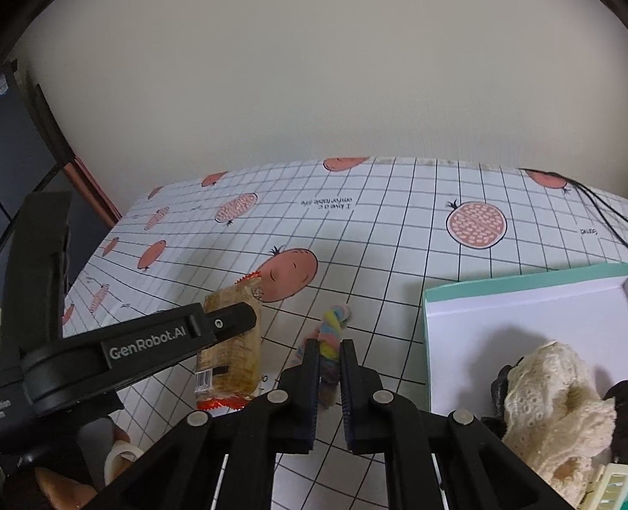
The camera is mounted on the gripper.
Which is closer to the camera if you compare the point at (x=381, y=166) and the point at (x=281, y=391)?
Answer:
The point at (x=281, y=391)
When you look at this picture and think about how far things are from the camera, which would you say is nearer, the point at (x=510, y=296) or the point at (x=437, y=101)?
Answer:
The point at (x=510, y=296)
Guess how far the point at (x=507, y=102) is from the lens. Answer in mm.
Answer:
227 millimeters
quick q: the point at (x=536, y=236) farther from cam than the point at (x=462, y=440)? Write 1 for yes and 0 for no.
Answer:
1
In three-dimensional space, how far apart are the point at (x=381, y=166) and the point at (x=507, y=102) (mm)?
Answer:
209 millimeters
